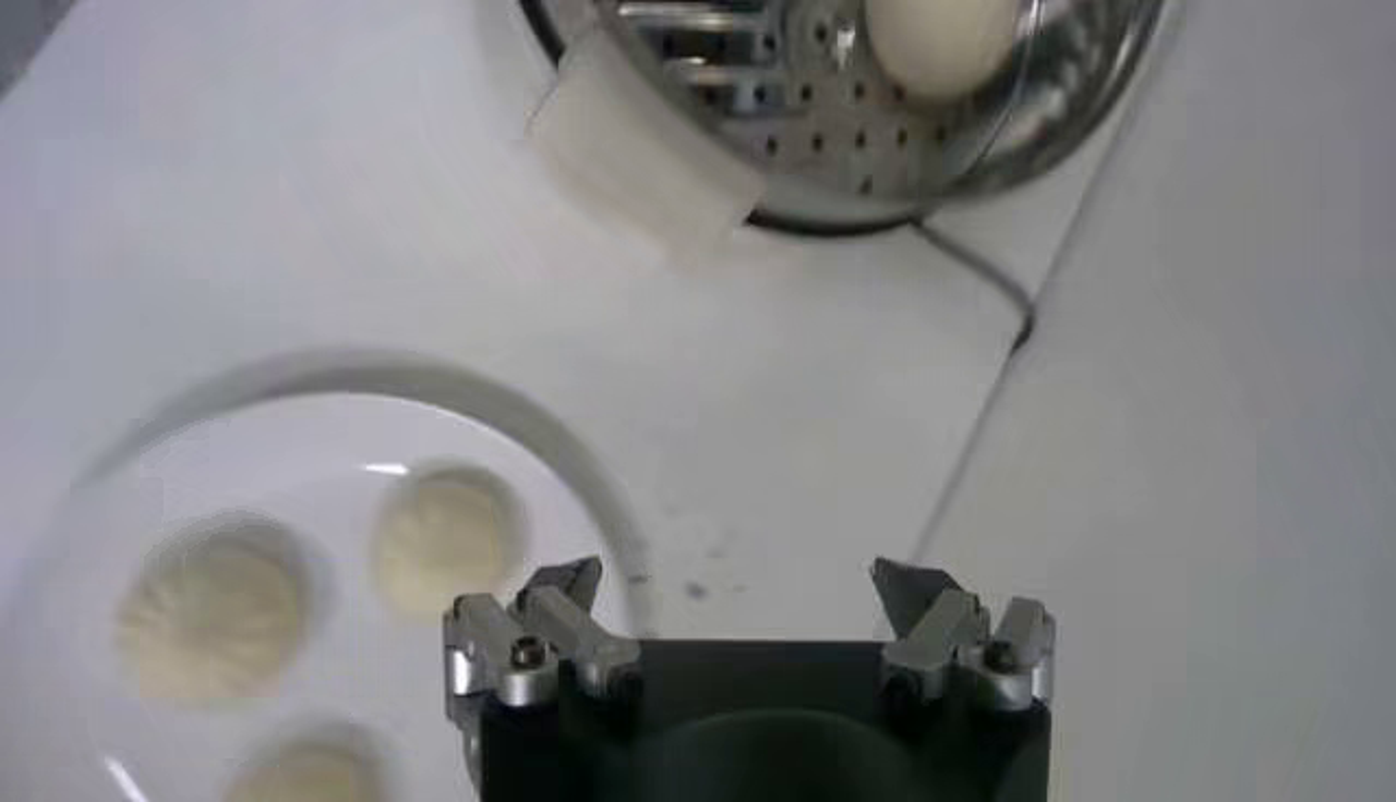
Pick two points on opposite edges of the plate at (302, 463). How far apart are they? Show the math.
Physical size ≈ 18.6 cm
Opposite edges: (307, 397), (307, 739)
Apparent size = 739 - 397 = 342 px
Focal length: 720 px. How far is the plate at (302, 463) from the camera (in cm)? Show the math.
Depth = focal length × physical size / apparent size = 720 × 18.6 / 342 = 39.2 cm
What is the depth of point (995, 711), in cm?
14.6
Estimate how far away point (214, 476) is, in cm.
35.8
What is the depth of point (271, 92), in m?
0.380
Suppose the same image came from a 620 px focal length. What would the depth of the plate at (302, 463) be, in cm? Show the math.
Depth = focal length × physical size / apparent size = 620 × 18.6 / 342 = 33.7 cm
